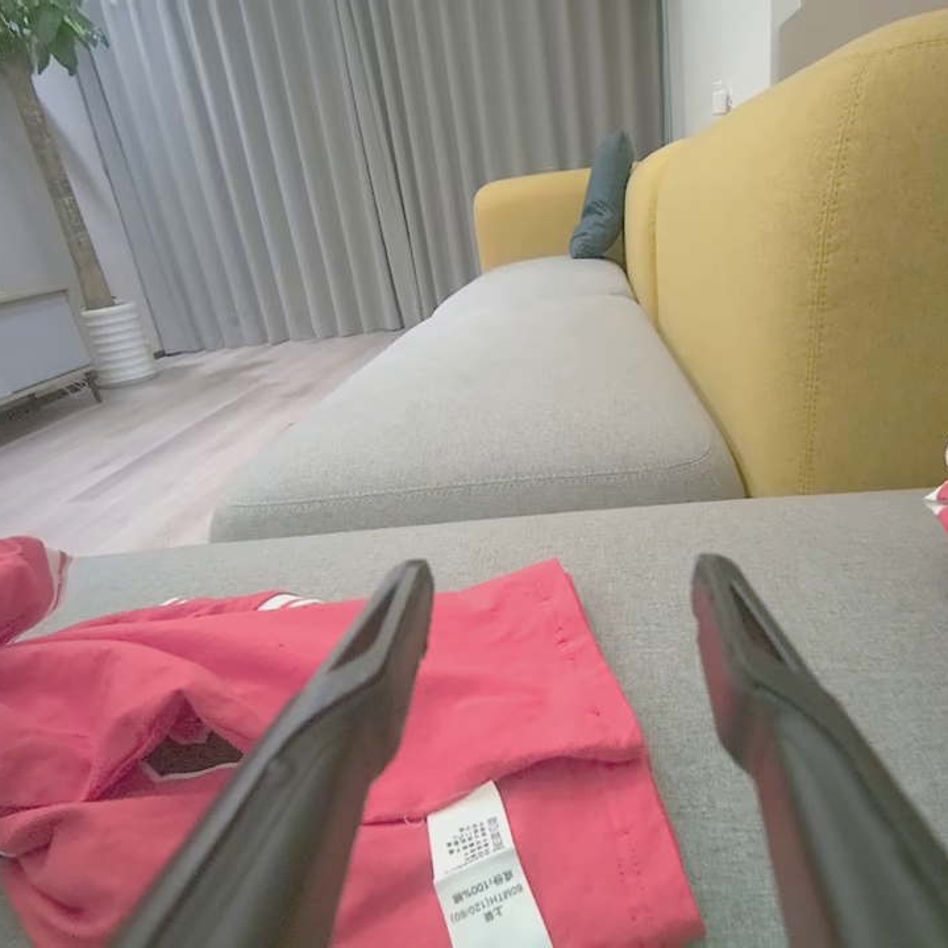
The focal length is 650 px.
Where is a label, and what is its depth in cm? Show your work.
Position in the image: (486, 861)
Edges: (437, 893), (520, 864)
Size in pixels = sqrt((520 - 437)**2 + (893 - 864)**2) = 88 px
Actual size ~ 2.5 cm
Depth = focal length * actual size / size in pixels = 650 * 2.5 / 88 = 18.5 cm
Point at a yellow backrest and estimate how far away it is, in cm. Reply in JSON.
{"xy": [897, 236], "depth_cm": 46.7}
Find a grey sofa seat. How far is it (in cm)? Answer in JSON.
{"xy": [514, 394], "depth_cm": 76.8}
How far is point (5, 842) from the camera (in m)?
0.201
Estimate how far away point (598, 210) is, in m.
2.303
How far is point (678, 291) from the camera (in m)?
1.103
